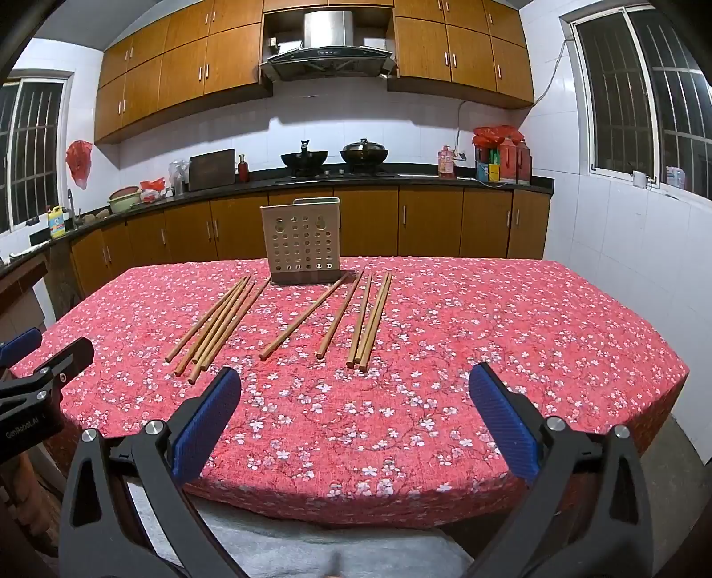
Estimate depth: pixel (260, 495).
Approx. 0.152 m
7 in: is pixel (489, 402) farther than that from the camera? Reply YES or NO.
NO
